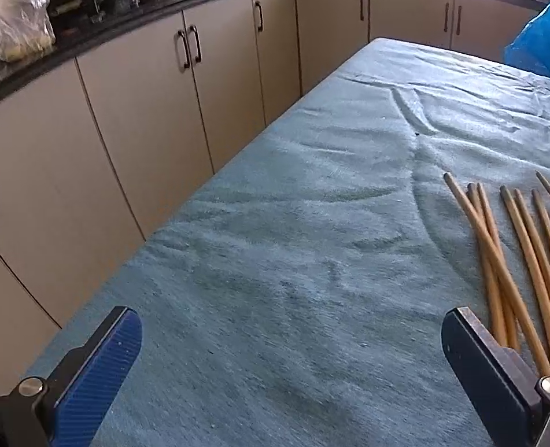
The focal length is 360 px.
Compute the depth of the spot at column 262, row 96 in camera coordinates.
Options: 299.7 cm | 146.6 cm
146.6 cm
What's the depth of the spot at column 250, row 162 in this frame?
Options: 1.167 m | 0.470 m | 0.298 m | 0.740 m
0.298 m
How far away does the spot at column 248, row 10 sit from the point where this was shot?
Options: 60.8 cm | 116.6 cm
116.6 cm
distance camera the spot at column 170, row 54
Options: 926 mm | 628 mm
926 mm
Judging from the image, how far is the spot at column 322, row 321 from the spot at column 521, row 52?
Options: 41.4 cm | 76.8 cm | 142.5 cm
76.8 cm
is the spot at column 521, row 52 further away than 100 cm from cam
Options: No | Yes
No
